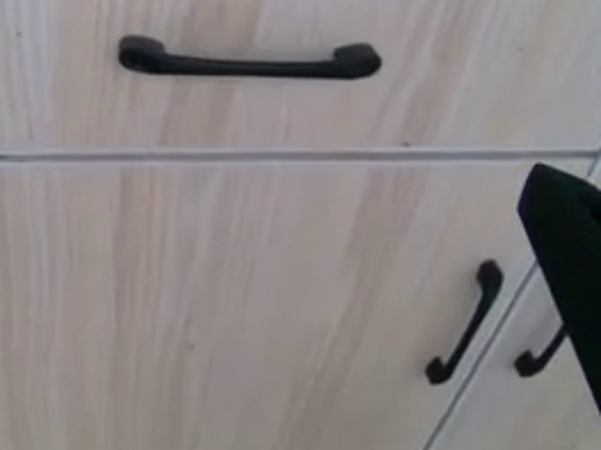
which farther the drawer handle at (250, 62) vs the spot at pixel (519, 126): The spot at pixel (519, 126).
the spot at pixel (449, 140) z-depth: 0.457 meters.
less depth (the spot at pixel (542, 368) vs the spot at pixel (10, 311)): The spot at pixel (10, 311).
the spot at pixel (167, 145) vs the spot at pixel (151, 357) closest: The spot at pixel (167, 145).
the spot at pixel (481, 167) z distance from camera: 0.477 meters.
